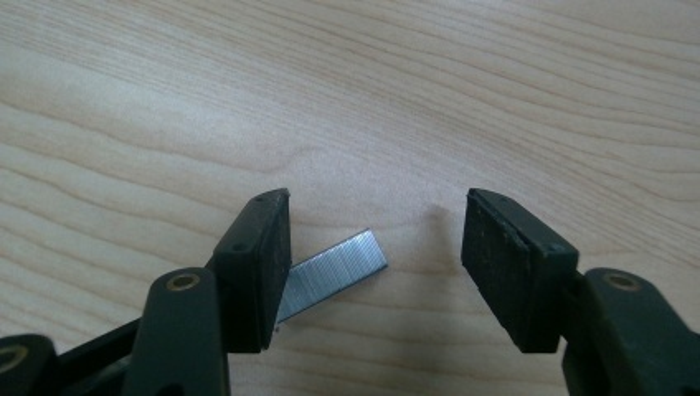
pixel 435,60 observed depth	4.9 inches
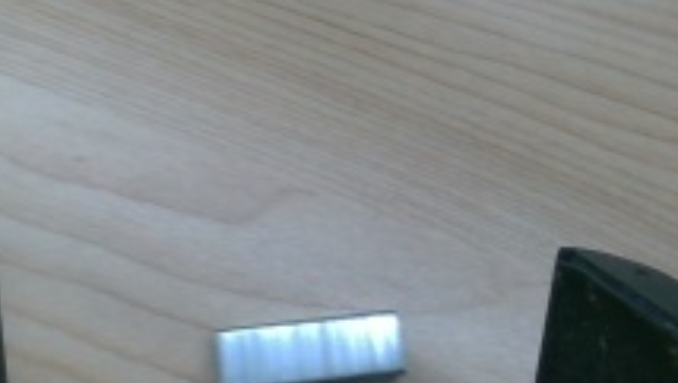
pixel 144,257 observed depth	5.6 inches
